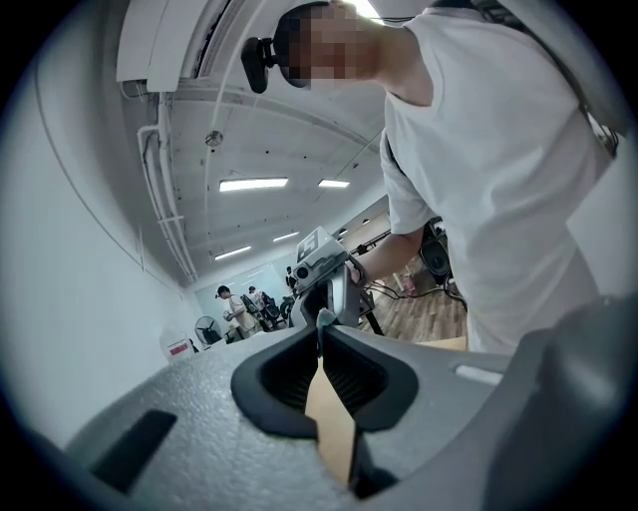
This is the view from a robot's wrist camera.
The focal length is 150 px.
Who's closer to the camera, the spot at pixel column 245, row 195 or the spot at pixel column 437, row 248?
The spot at pixel column 437, row 248.
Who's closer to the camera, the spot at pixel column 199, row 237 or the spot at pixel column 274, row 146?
The spot at pixel column 274, row 146.
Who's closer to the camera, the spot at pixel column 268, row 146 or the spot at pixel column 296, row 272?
The spot at pixel column 296, row 272.
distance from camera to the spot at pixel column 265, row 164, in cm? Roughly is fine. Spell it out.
Two hundred ninety-one centimetres.
